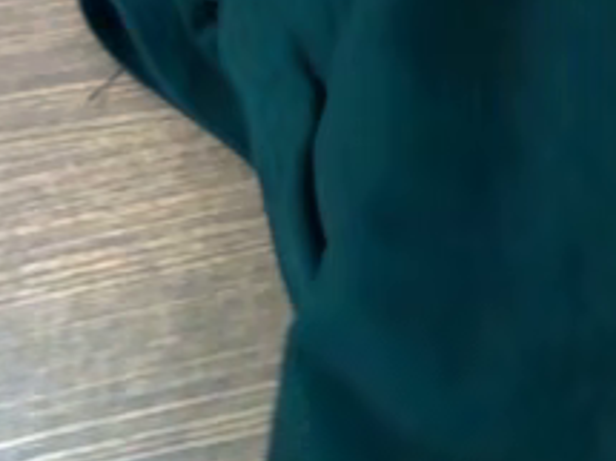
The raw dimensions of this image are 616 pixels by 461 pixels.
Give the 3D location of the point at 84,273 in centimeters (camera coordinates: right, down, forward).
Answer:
(-5.2, 1.1, 23.6)

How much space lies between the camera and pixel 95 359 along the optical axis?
0.735ft

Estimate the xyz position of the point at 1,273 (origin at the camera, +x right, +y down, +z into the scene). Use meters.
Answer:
(-0.072, 0.011, 0.241)

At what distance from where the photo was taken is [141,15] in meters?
0.249

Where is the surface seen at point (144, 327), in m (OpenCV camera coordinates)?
(-0.036, 0.023, 0.226)

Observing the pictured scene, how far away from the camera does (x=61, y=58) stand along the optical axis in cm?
27.5

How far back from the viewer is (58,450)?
0.702 ft

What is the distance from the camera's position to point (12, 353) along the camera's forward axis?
0.751 feet

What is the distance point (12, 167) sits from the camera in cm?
25.8

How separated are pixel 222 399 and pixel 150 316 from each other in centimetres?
2.9

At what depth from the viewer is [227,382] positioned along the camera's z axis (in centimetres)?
21.4

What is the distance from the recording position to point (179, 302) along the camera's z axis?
0.746 feet

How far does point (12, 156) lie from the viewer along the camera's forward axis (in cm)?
26.0
